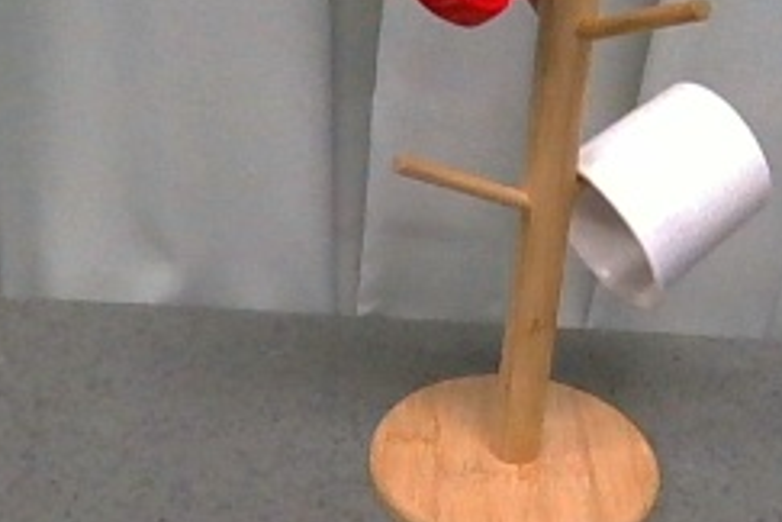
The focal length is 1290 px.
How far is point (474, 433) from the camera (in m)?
0.586
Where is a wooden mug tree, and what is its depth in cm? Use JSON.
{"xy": [510, 472], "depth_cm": 56.2}
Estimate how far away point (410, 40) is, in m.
0.589
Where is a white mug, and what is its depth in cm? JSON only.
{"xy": [680, 169], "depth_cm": 49.6}
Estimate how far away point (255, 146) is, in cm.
64.1
